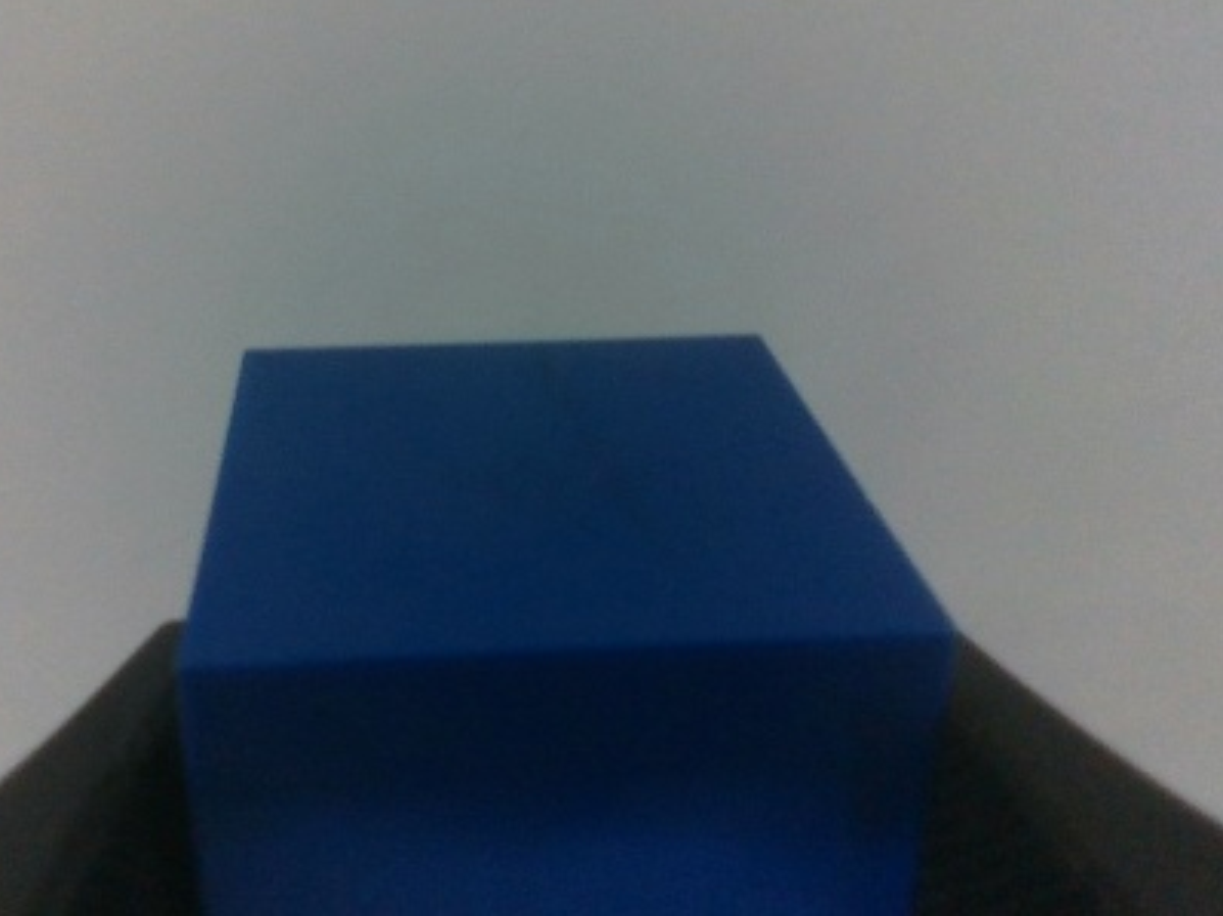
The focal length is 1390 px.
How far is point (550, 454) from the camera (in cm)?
12.7
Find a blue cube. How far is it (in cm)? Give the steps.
Pixel: (571, 644)
Endpoints: (188, 626), (948, 626)
Apparent size = 948 − 188 = 760 px
Real size ≈ 5.7 cm
Distance = focal length × real size ÷ apparent size = 1390 × 5.7 ÷ 760 = 10.4 cm
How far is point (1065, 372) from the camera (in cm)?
28.3
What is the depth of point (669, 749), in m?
0.102
